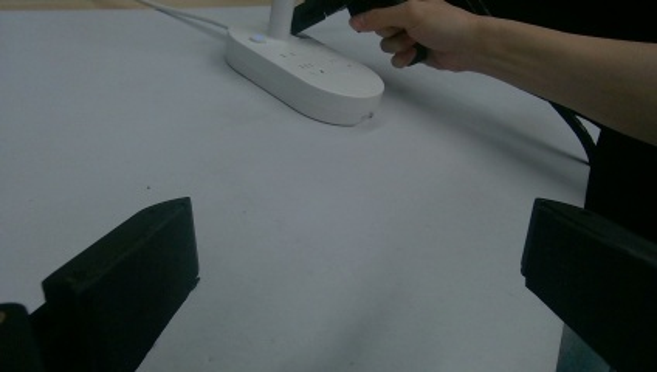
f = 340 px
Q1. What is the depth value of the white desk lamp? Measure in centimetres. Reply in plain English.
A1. 29.6 cm from the camera.

